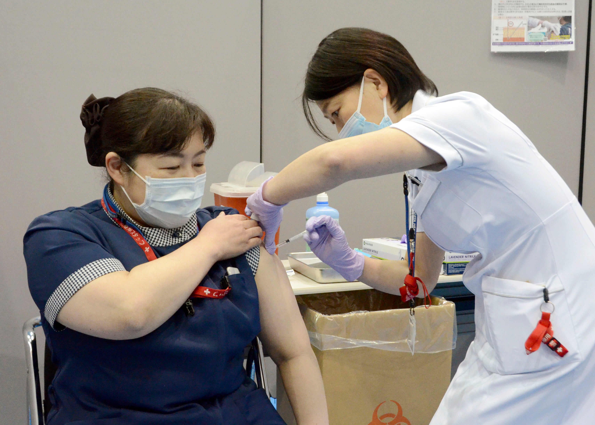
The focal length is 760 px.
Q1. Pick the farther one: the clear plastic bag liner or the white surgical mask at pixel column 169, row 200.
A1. the clear plastic bag liner

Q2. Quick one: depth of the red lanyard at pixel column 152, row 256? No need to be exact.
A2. around 1.7 m

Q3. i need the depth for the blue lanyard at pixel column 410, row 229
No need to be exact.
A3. around 1.9 m

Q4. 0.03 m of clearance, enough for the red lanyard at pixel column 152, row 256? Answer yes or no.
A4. yes

